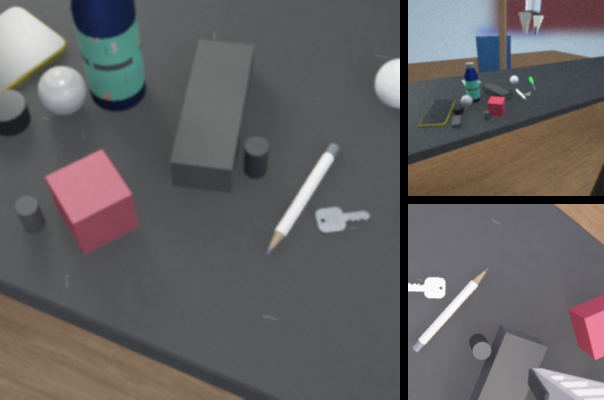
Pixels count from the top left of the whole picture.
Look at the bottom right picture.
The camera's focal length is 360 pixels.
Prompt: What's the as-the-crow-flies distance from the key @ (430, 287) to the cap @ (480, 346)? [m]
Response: 0.078 m

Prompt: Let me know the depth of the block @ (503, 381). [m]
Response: 0.365 m

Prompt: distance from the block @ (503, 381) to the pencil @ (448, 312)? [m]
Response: 0.090 m

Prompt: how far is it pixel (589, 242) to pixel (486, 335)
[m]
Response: 0.152 m

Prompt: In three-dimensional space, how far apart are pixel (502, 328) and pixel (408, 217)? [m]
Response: 0.148 m

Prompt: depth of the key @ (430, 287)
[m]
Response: 0.361 m

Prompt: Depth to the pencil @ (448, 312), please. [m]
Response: 0.365 m

